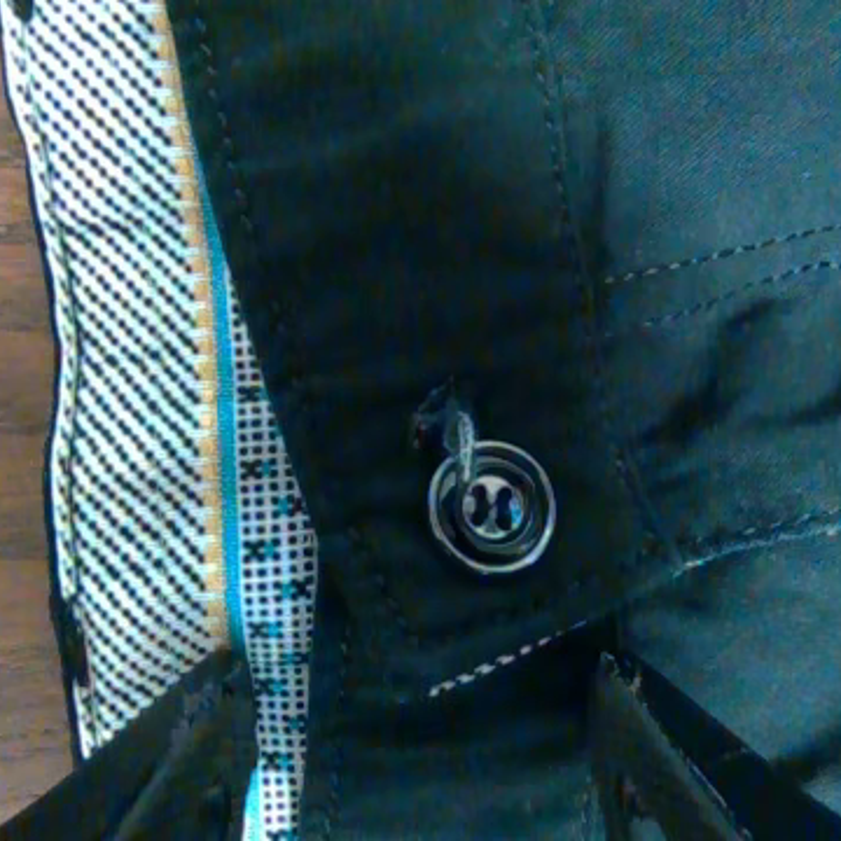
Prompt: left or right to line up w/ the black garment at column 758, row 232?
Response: right

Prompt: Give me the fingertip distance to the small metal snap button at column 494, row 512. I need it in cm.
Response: 2.5

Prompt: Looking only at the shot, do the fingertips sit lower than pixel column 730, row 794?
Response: no

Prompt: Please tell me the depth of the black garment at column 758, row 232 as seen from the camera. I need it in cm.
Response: 10.5

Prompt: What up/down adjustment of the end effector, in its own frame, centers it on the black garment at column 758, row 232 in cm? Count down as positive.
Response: -4.9

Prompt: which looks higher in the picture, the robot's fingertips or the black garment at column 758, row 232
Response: the black garment at column 758, row 232

